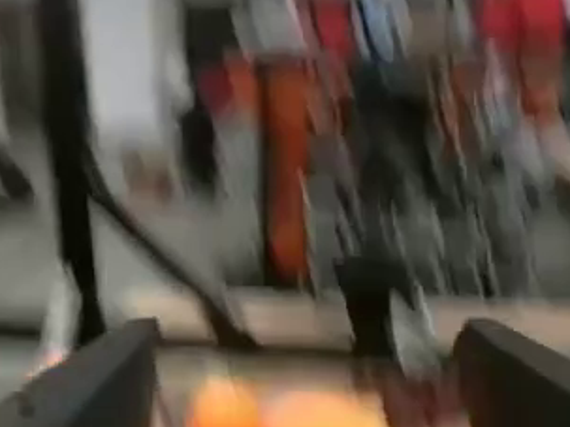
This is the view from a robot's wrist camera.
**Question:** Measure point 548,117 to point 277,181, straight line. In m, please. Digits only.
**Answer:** 1.12

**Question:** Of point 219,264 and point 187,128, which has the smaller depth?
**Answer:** point 219,264

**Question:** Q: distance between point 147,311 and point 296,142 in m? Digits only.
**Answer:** 1.92

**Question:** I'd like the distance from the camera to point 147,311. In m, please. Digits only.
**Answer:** 0.88

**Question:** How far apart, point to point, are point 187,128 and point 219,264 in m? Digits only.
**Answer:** 1.10

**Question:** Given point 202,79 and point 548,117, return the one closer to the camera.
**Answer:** point 548,117

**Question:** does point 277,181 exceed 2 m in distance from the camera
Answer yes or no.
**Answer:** Yes

